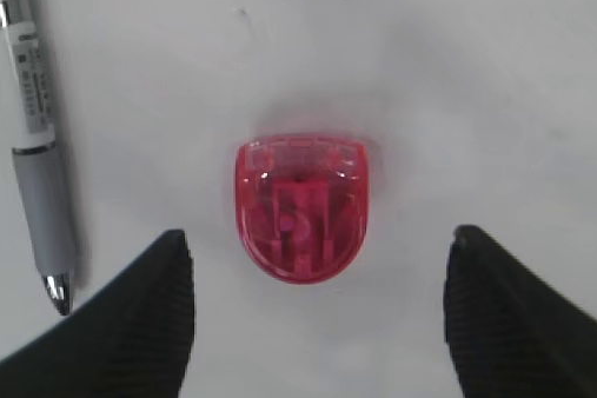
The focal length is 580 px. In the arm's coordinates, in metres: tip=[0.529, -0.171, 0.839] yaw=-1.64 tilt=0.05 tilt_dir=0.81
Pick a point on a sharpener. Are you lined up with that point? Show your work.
Sharpener: pixel (300, 206)
Where the gripper would land: (318, 164)
Gap right in the picture: about -0.004 m
Gap up in the picture: about -0.011 m
Picture right, in the arm's axes = (cos(yaw), sin(yaw)) = (cos(-1.64), sin(-1.64)) = (-0.069, -0.998)
Picture up, in the arm's axes = (-sin(yaw), cos(yaw)) = (0.998, -0.069)
Move = gap right * picture right + gap up * picture up = -0.004 * (-0.069, -0.998) + (-0.011) * (0.998, -0.069) = (-0.011, 0.005) m
Target = tip + move = (0.529, -0.171) + (-0.011, 0.005) = (0.518, -0.166) m
Length of the move = sqrt((-0.011)^2 + 0.005^2) = 0.012 m
Lined up (within 0.02 m)? 0.012 < 0.02, so yes
